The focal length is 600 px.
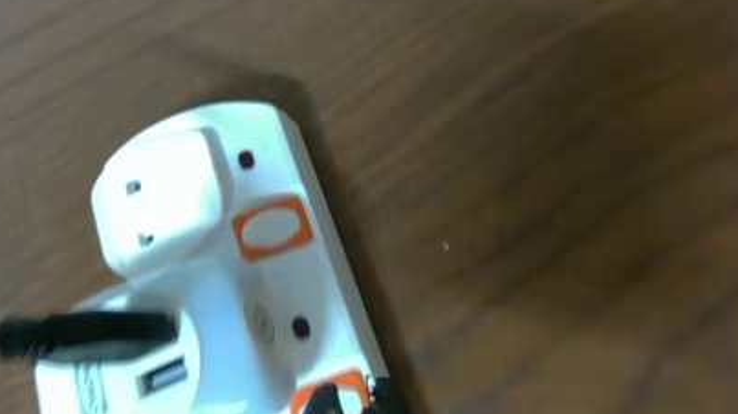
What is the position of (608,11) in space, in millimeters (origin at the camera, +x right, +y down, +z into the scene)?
(72, -59, 183)

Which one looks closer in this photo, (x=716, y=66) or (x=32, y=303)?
(x=716, y=66)

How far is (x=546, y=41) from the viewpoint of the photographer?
0.613 feet

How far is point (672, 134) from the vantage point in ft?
0.556

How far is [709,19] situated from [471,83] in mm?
68

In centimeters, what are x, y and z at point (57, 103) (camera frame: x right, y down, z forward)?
(-13.5, -4.5, 25.1)

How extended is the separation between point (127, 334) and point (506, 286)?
10.5 cm

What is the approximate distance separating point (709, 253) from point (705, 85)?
4.7 centimetres

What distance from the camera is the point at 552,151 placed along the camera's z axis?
0.588 ft

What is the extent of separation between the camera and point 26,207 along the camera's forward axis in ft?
0.803

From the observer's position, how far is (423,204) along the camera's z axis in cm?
18.9

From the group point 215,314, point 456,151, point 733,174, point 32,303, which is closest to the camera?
point 215,314

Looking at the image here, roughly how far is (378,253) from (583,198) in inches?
2.50

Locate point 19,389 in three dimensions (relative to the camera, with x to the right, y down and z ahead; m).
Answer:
(-0.139, 0.072, 0.227)

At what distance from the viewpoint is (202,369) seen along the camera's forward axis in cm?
13.6

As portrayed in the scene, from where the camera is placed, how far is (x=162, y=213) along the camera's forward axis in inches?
7.24

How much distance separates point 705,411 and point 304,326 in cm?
10.7

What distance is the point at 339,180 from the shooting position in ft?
0.656

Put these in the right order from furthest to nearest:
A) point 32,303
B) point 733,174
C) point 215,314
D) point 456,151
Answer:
point 32,303, point 456,151, point 733,174, point 215,314

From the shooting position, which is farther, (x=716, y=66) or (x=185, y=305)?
(x=716, y=66)

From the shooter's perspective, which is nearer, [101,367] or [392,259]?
[101,367]

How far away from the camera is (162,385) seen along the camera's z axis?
139 millimetres

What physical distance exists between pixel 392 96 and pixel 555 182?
60 millimetres
